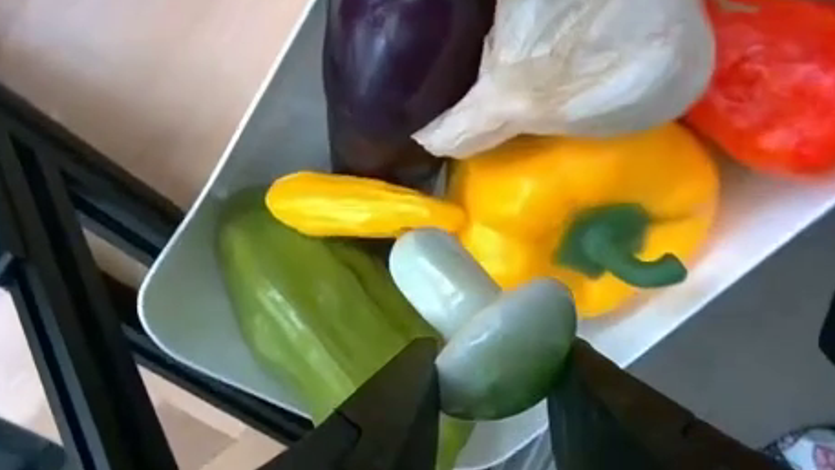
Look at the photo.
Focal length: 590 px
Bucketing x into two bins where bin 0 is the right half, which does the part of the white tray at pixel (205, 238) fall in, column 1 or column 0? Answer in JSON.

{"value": "column 1"}

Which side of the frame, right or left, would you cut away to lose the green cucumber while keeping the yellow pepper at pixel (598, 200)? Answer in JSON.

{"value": "left"}

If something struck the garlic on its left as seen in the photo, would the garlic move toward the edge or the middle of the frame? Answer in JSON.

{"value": "the edge"}

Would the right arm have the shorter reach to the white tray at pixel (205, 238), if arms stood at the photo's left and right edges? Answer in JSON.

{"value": "no"}

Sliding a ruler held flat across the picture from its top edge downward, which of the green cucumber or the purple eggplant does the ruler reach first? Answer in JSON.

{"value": "the purple eggplant"}

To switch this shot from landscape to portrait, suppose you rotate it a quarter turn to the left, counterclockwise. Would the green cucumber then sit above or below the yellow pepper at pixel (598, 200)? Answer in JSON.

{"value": "below"}

